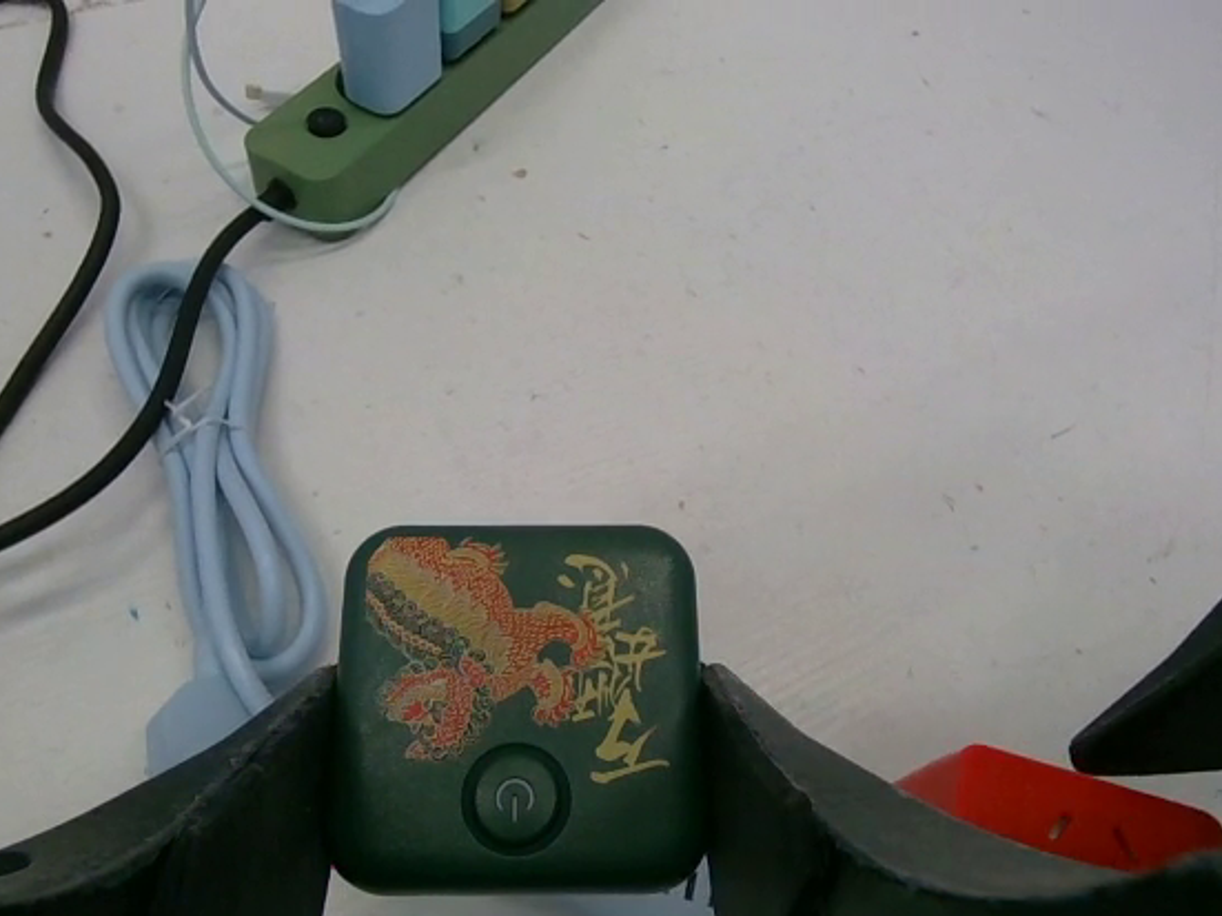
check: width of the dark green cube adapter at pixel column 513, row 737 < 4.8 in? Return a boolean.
true
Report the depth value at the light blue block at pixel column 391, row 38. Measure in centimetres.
It's roughly 32.7 cm from the lens.
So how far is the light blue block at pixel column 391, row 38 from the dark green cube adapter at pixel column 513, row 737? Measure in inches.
Estimated: 12.0 in.
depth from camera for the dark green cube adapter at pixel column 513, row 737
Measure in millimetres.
Around 126 mm.
